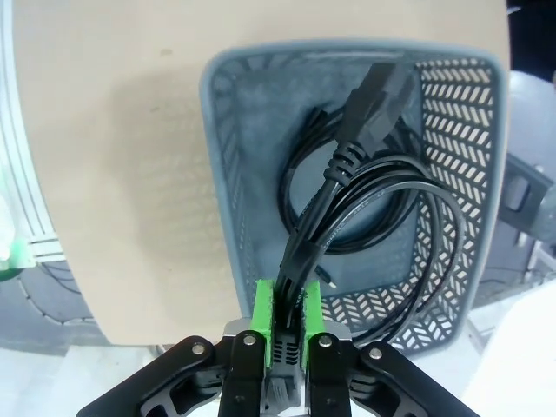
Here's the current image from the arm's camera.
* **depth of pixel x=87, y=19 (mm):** 233
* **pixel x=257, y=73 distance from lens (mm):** 277
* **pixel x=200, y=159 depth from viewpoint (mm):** 310
